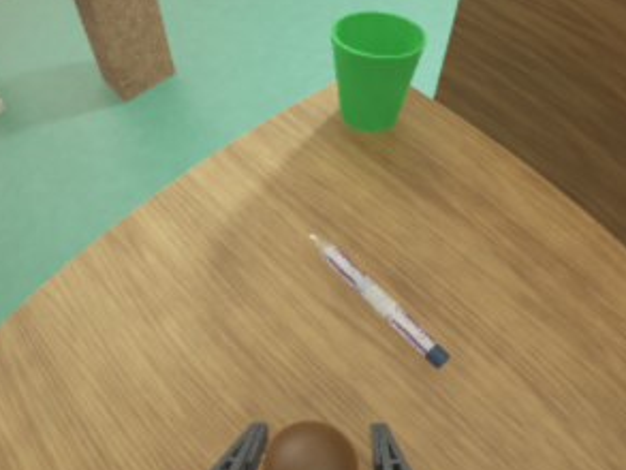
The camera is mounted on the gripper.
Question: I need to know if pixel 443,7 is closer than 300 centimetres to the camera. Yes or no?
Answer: Yes

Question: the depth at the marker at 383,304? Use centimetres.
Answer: ~30.7 centimetres

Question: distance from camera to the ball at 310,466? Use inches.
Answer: ~8.2 inches

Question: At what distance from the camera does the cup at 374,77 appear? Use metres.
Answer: ~0.353 metres

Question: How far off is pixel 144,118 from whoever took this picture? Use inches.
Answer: ~69.5 inches

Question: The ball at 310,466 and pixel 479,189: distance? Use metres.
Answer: ~0.281 metres

